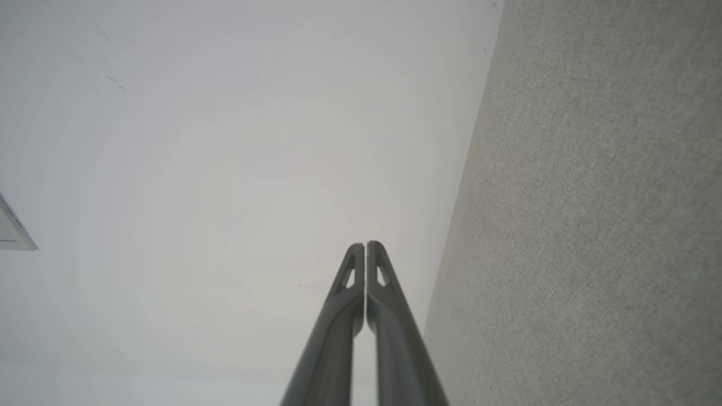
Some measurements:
- depth to the spot at pixel (x=478, y=241): 28.4 cm
- viewer distance to the spot at pixel (x=656, y=225): 12.1 cm
- depth of the spot at pixel (x=531, y=70): 20.8 cm
- distance camera to the spot at pixel (x=582, y=342): 15.8 cm
